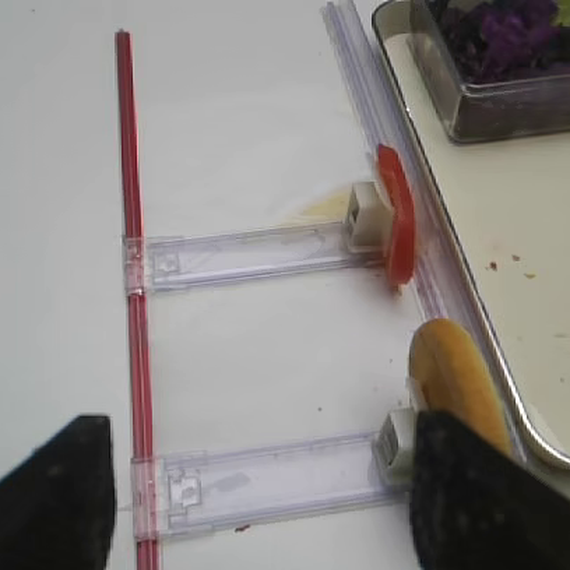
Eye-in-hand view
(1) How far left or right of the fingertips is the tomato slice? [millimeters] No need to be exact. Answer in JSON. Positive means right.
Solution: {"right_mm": 73}
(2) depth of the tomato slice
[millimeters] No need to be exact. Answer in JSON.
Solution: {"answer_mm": 354}
